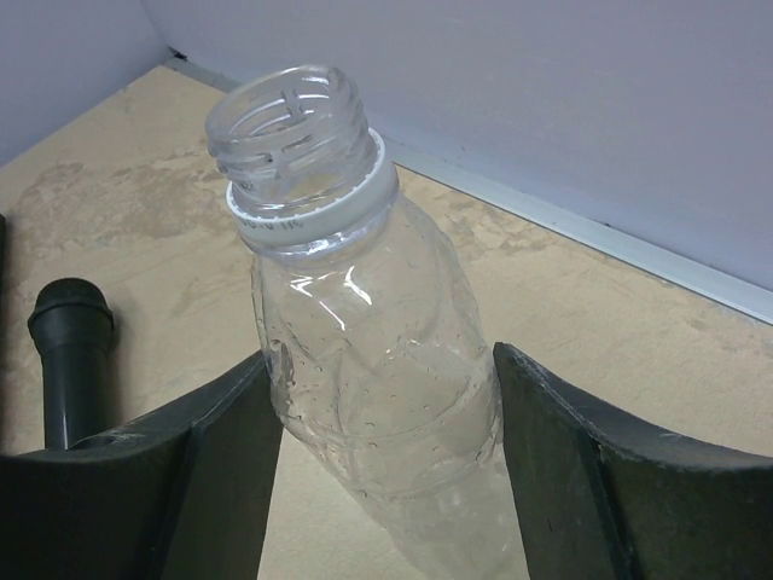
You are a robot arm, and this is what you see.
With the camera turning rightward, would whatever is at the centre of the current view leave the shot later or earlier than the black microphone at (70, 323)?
later

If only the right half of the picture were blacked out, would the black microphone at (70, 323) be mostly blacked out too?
no

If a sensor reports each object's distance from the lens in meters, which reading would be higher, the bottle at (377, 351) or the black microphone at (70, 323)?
the black microphone

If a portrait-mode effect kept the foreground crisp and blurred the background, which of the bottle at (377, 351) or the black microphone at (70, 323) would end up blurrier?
the black microphone

